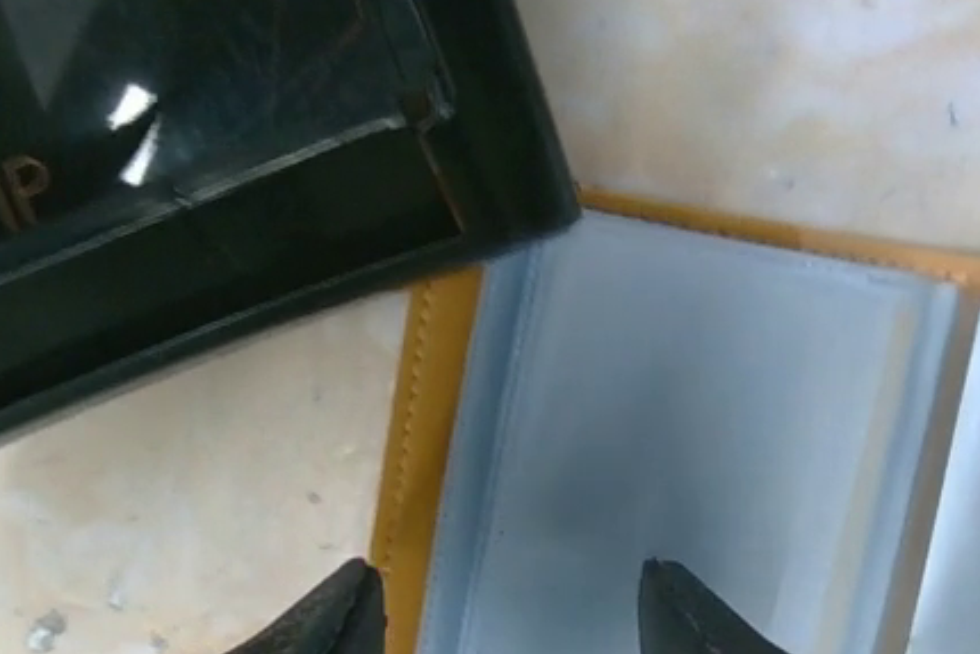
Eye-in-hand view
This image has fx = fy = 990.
the black open-topped box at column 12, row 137 side relative to gripper (left/right):
left
forward gap from fingertips along the gripper's axis to the black open-topped box:
61 millimeters
